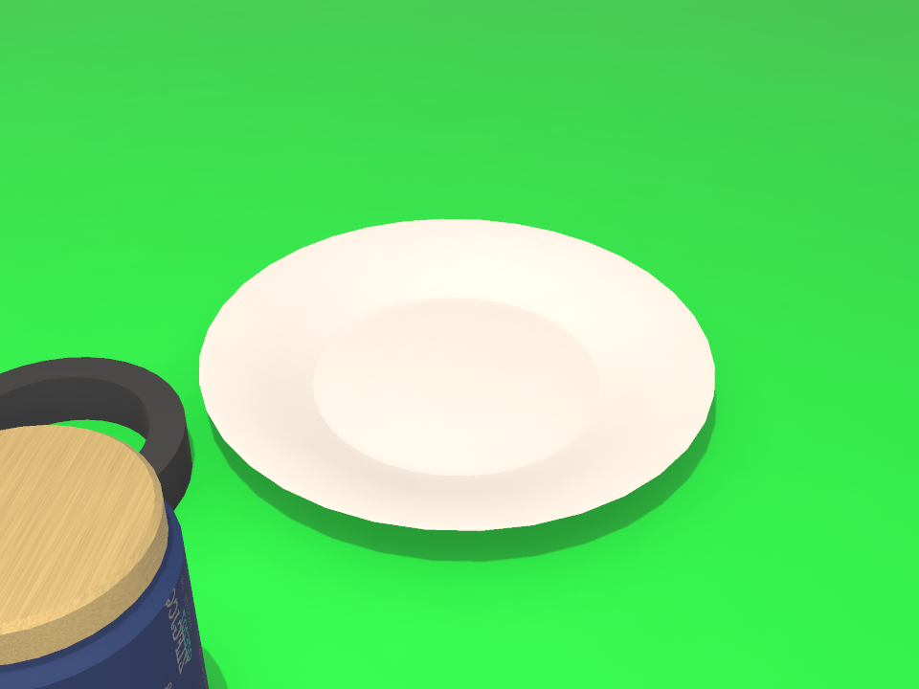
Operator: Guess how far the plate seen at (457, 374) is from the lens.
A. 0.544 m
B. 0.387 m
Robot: A.
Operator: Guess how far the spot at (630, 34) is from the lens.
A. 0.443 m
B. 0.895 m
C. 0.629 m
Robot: B.
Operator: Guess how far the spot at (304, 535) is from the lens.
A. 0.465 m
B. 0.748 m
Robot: A.
